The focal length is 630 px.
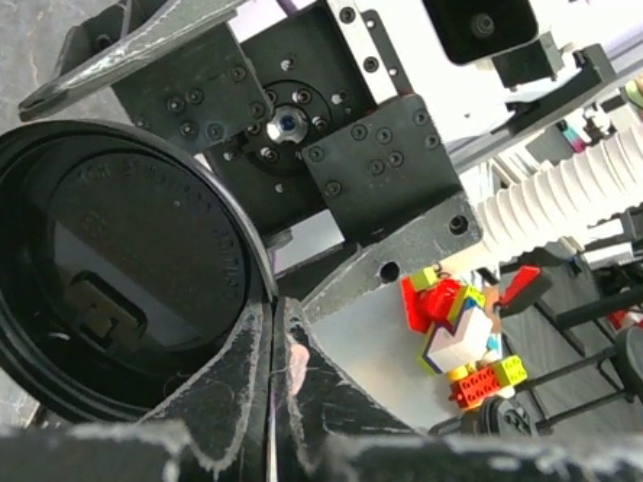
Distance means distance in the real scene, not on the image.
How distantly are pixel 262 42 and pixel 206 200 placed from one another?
0.107 metres

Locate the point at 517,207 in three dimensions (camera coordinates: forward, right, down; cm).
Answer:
(80.8, 24.6, -4.2)

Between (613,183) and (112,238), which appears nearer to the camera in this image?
(112,238)

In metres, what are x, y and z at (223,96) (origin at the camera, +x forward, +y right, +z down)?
(0.233, -0.037, -0.054)

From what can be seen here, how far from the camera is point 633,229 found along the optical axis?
140.12 inches

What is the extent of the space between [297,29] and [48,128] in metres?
0.119

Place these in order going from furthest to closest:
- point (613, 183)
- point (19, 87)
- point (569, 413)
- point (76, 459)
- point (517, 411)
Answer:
point (569, 413) > point (613, 183) > point (517, 411) > point (19, 87) > point (76, 459)

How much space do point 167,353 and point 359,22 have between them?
13.9cm

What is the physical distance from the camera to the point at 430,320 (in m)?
0.841

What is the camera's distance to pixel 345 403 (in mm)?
85

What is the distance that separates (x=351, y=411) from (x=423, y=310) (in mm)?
772

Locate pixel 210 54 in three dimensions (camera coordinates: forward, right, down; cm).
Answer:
(22.8, -4.1, -6.9)

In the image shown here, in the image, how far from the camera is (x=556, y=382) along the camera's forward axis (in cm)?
315.2

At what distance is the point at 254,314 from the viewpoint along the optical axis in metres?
0.129

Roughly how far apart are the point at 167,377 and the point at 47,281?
0.046 m

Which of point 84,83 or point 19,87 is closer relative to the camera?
point 84,83

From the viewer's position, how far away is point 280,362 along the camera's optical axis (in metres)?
0.101

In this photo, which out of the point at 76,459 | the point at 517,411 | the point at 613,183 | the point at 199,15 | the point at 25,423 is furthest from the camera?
the point at 613,183

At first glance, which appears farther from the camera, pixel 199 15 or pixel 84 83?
pixel 199 15

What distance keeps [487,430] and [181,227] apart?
1.868 ft

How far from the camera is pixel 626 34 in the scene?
0.759m

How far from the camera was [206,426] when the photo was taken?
0.076 m

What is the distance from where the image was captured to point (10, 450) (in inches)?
1.27
